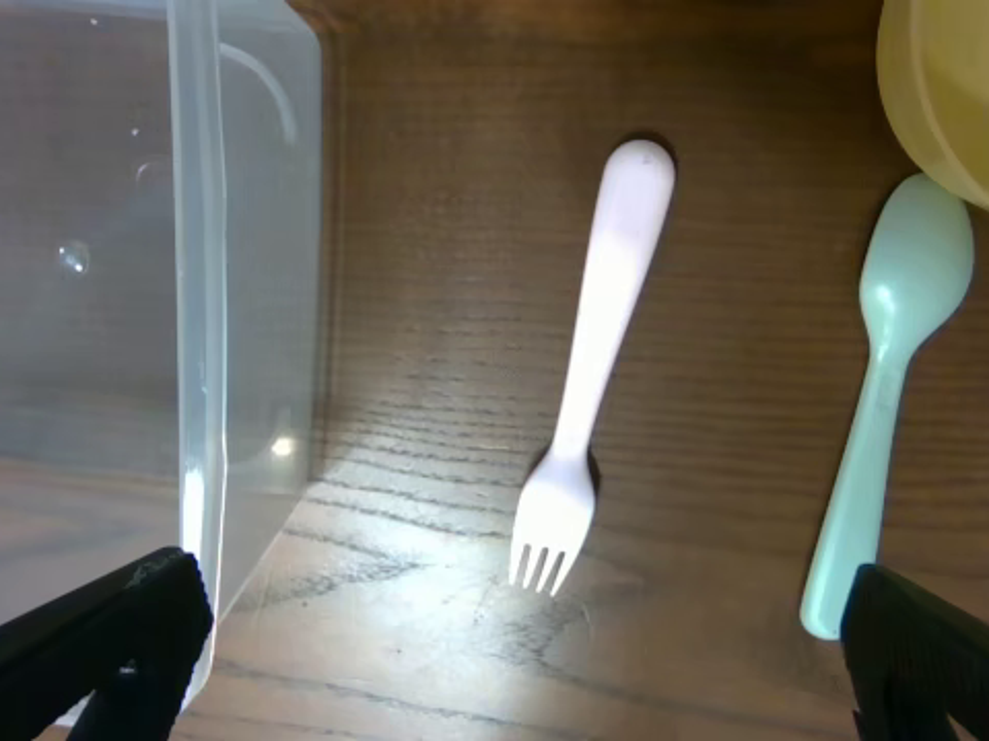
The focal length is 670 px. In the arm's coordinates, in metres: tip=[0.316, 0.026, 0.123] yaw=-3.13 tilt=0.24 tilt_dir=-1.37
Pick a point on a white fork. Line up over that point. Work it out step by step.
White fork: at (555, 507)
Spot straight below the gripper: (535, 393)
Offset right in the image ≈ 0.008 m
Offset up in the image ≈ -0.038 m
Image right, in the arm's axes = (cos(yaw), sin(yaw)) = (cos(-3.13), sin(-3.13)) = (-1.000, -0.012)
Image up, in the arm's axes = (-sin(yaw), cos(yaw)) = (0.012, -1.000)
Move = offset right × image right + offset up × image up = 0.008 × (-1.000, -0.012) + (-0.038) × (0.012, -1.000) = (-0.008, 0.038) m
Goal = tip + move = (0.316, 0.026) + (-0.008, 0.038) = (0.308, 0.064) m
Distance to move = √((-0.008)² + 0.038²) = 0.039 m
Lined up already (within 0.02 m)? 0.039 ≥ 0.02, so no
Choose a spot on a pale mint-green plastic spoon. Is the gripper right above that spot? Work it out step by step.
Pale mint-green plastic spoon: at (922, 243)
Spot straight below the gripper: (535, 393)
Offset right in the image ≈ 0.118 m
Offset up in the image ≈ 0.051 m
Image right, in the arm's axes = (cos(yaw), sin(yaw)) = (cos(-3.13), sin(-3.13)) = (-1.000, -0.012)
Image up, in the arm's axes = (-sin(yaw), cos(yaw)) = (0.012, -1.000)
Move = offset right × image right + offset up × image up = 0.118 × (-1.000, -0.012) + 0.051 × (0.012, -1.000) = (-0.117, -0.052) m
Goal = tip + move = (0.316, 0.026) + (-0.117, -0.052) = (0.199, -0.026) m
Distance to move = √((-0.117)² + (-0.052)²) = 0.128 m
Lined up (within 0.02 m)? 0.128 ≥ 0.02, so no
